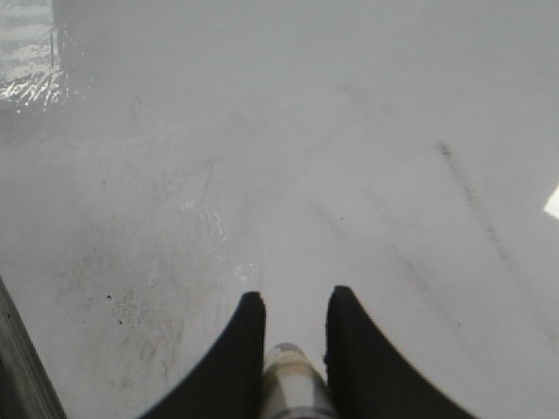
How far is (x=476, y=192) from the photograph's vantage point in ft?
0.74

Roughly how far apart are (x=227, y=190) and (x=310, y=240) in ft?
0.21

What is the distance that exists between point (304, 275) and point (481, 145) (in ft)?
0.37

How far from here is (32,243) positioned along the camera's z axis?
323 millimetres

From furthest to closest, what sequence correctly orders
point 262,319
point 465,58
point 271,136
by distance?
point 271,136, point 465,58, point 262,319

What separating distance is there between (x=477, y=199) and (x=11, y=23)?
0.45 metres

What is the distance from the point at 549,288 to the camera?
200 millimetres

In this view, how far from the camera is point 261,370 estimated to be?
0.08 m

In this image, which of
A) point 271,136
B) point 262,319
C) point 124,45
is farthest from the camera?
point 124,45

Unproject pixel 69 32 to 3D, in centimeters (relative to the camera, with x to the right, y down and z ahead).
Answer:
(-18.0, -15.2, 40.1)

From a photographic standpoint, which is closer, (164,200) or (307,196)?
(307,196)

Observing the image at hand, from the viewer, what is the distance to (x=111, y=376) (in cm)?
26.2

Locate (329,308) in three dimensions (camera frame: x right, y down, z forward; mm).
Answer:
(11, 22, 103)

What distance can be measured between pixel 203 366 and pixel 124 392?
202 mm

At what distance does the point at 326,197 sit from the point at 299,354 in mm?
83

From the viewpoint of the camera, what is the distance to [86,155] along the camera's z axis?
0.34 meters

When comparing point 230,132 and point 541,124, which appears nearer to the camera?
point 541,124

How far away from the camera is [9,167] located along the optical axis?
36.4 centimetres

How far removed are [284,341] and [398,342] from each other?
2.20 inches

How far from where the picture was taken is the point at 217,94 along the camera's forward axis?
0.31 metres

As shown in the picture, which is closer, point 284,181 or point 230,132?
point 284,181

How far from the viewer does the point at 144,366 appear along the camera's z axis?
25.7 centimetres

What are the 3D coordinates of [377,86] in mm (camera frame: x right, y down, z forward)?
(57, -72, 266)
